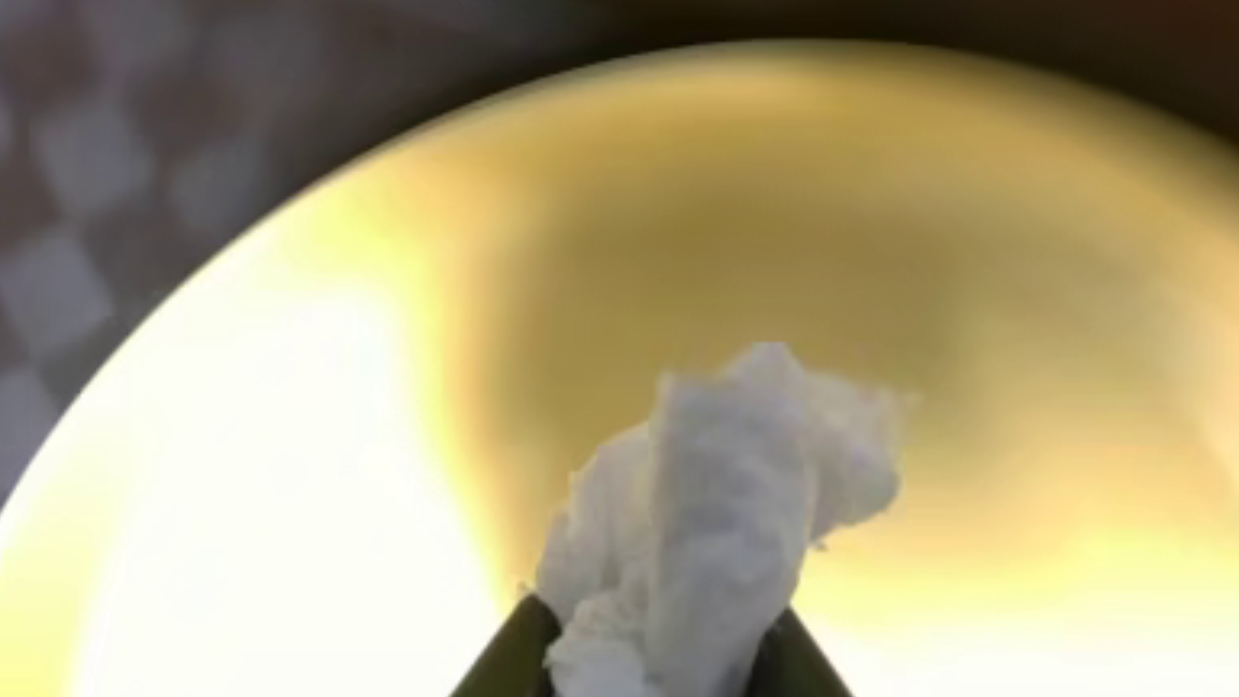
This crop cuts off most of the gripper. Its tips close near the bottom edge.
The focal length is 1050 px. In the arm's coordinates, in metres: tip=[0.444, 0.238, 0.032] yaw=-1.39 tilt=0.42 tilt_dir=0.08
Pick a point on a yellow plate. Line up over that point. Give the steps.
Yellow plate: at (1211, 621)
Spot straight below the gripper: (636, 682)
Offset right in the picture ~ 0.070 m
Offset up in the picture ~ -0.004 m
Picture right, in the arm's axes = (cos(yaw), sin(yaw)) = (cos(-1.39), sin(-1.39)) = (0.180, -0.984)
Picture up, in the arm's axes = (-sin(yaw), cos(yaw)) = (0.984, 0.180)
Move = offset right * picture right + offset up * picture up = 0.070 * (0.180, -0.984) + (-0.004) * (0.984, 0.180) = (0.009, -0.070) m
Goal = tip + move = (0.444, 0.238) + (0.009, -0.070) = (0.453, 0.168) m
Length of the move = sqrt(0.009**2 + (-0.070)**2) = 0.071 m
Lined up already (within 0.02 m)? 0.071 >= 0.02, so no
